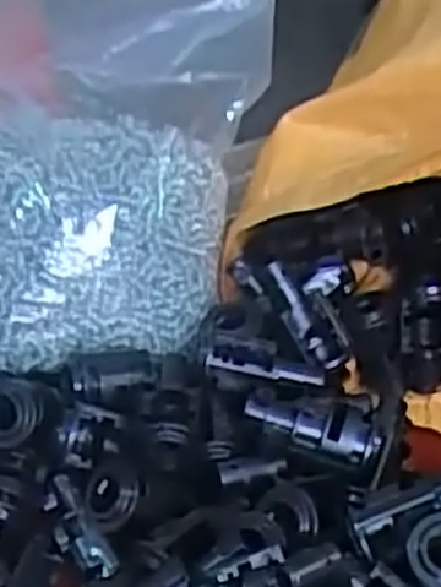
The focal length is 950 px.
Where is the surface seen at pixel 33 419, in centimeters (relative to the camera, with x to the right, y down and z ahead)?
(-7.4, 5.0, 37.8)

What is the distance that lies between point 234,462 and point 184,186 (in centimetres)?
12.6

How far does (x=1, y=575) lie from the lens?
345 mm

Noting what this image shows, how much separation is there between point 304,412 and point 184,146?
0.137m

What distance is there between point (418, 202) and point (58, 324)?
0.180 m

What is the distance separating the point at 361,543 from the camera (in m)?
0.324

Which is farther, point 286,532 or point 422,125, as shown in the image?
point 422,125

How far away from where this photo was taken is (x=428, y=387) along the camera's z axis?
43.9cm

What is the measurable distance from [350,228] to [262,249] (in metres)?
0.046

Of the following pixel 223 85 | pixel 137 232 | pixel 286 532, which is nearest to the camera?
pixel 286 532

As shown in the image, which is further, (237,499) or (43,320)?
(43,320)

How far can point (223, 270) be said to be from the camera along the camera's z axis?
1.432 feet

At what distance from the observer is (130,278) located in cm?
40.6

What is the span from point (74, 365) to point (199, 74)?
152 mm

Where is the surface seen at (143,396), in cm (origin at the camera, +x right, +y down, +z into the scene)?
(-3.1, 4.2, 38.2)

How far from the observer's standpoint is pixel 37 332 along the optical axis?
1.316ft

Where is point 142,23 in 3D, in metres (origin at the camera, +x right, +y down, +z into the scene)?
(-0.034, -0.118, 0.454)

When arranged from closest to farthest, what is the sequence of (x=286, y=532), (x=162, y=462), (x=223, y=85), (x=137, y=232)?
(x=286, y=532), (x=162, y=462), (x=137, y=232), (x=223, y=85)

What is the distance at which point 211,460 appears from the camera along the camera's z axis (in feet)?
1.191

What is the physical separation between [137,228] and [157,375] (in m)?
0.062

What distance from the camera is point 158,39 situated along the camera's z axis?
45.3cm

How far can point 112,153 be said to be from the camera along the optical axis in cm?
41.2
